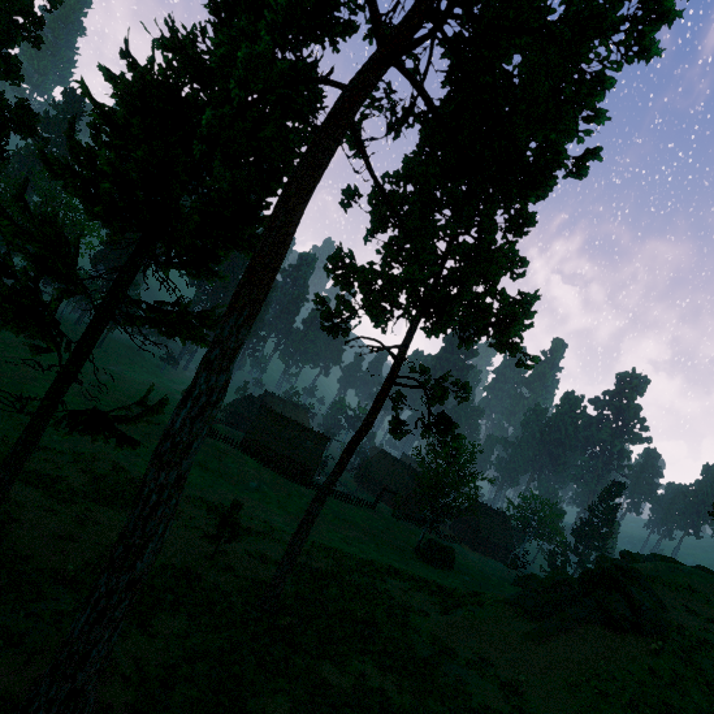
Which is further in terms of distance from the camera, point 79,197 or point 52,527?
point 52,527

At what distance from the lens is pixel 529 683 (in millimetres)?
19083

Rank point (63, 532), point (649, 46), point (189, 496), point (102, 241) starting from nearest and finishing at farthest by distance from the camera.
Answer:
point (649, 46) → point (63, 532) → point (189, 496) → point (102, 241)

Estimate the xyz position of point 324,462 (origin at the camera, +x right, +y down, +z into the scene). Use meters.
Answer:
(-5.53, 18.34, 71.56)

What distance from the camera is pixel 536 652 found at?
21.5 metres

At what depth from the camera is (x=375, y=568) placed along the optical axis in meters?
32.9

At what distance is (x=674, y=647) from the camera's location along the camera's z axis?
19.6 m

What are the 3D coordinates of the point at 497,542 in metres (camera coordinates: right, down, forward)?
(25.35, 33.63, 73.86)

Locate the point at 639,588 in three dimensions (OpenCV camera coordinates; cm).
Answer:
(1670, 1373, 2408)

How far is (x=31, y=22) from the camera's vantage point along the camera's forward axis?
3979cm

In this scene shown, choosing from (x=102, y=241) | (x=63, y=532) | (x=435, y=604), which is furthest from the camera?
(x=102, y=241)

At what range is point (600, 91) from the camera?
12.0 meters

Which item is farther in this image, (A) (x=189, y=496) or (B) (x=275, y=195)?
(A) (x=189, y=496)

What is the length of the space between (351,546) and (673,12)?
40500 mm

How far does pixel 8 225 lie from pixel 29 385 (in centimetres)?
3529

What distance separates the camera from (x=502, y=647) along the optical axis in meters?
22.5

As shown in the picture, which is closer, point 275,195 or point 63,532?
point 275,195

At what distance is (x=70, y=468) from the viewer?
29.3 m

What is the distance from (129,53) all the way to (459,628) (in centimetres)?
3297

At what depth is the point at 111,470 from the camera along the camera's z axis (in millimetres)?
31764

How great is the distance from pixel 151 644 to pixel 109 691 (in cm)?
318

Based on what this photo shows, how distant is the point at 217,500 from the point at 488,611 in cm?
2345

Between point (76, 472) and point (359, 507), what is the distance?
39598mm
